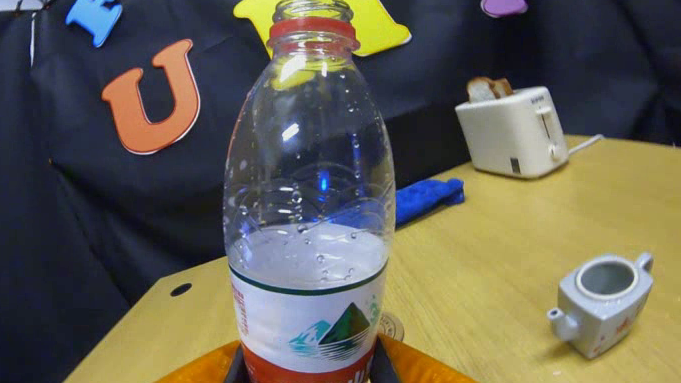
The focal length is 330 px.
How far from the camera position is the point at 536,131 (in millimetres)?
446

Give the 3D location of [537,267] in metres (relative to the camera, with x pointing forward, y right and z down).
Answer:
(0.279, 0.207, 0.084)

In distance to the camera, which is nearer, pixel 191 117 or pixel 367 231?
pixel 367 231

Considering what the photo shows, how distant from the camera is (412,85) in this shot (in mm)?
664

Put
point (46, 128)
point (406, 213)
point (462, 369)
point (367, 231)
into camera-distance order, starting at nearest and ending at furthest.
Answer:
1. point (367, 231)
2. point (462, 369)
3. point (406, 213)
4. point (46, 128)

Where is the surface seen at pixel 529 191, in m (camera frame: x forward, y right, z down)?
(0.461, 0.311, -0.005)

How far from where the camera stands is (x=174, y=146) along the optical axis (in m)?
0.674

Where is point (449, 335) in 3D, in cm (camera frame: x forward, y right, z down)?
(23.9, 9.7, 13.8)

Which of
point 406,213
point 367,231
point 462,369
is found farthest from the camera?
point 406,213

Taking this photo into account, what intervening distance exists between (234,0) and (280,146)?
769 mm

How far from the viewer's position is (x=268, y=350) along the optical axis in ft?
0.312

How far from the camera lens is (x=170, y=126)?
0.663m

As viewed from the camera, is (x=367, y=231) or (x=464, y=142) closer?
(x=367, y=231)

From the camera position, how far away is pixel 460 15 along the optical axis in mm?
628

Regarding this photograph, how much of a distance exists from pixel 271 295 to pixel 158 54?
2.691 ft

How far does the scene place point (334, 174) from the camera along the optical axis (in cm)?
8.9

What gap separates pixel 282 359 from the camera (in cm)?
9.4

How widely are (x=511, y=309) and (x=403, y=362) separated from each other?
0.185 meters

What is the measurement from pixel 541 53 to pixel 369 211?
83.6cm

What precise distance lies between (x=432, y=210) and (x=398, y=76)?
35.1 cm

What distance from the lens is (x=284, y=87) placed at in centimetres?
9.3

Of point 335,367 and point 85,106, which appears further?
point 85,106

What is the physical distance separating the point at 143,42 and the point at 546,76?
1035 millimetres
